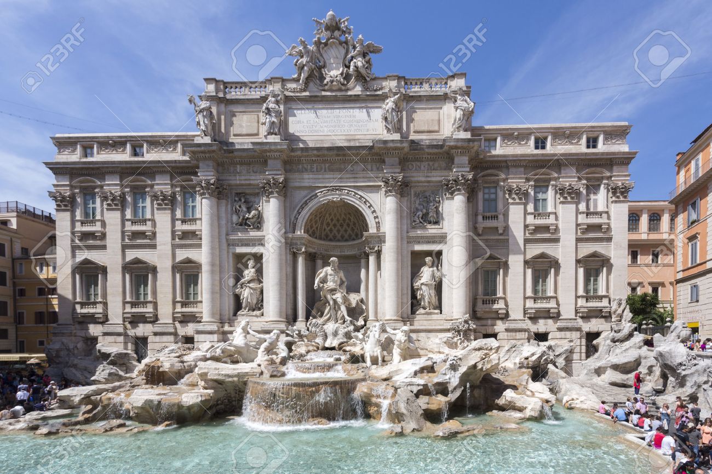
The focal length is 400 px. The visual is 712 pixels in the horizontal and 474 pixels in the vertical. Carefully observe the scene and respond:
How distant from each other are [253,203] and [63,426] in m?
13.0

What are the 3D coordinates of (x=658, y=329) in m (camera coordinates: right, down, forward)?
(18.65, 5.73, 24.56)

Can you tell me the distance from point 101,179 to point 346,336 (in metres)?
17.4

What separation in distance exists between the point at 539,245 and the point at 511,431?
12.2 meters

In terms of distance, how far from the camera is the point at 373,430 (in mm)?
13742

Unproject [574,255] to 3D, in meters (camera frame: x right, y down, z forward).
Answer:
(12.38, 1.07, 22.52)

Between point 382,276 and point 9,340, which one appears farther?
point 9,340

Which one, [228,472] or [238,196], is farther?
[238,196]

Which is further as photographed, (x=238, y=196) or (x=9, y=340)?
(x=9, y=340)

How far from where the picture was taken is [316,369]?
16609 mm

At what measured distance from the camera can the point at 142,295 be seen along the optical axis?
23578 mm

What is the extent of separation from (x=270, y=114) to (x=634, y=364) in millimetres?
22121

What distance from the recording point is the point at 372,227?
22281 millimetres

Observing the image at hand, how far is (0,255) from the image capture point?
28.7m

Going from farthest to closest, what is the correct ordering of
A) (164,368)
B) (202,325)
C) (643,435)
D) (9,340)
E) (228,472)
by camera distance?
(9,340), (202,325), (164,368), (643,435), (228,472)

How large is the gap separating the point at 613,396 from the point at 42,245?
39259mm

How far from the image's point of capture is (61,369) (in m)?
21.8

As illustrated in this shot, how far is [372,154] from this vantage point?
72.3 feet

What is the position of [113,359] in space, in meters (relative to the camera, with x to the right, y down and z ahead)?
(-13.14, 6.65, 21.52)

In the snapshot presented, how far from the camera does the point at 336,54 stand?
2283cm

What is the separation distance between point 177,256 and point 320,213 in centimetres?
880

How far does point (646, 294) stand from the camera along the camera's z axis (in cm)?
3225

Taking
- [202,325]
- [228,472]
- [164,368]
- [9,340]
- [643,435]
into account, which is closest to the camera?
[228,472]
